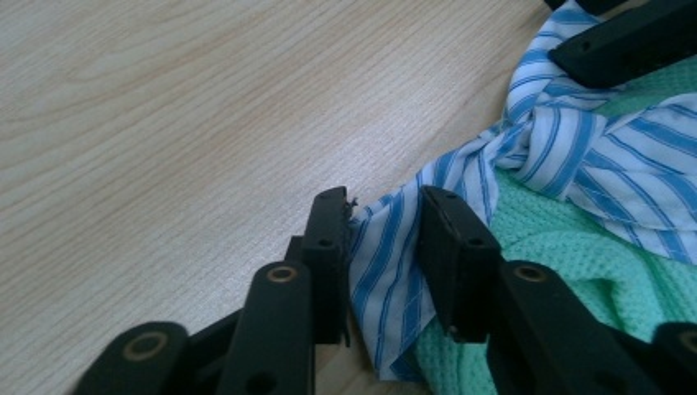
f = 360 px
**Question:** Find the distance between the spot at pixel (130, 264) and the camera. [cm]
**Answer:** 10.4 cm

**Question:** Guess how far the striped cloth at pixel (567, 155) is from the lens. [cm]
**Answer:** 9.7 cm

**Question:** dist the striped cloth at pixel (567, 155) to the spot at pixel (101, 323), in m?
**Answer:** 0.138 m

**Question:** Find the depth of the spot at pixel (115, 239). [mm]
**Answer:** 105 mm

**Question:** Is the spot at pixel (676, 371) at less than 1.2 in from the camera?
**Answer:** No

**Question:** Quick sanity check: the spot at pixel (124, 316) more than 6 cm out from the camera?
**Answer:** Yes

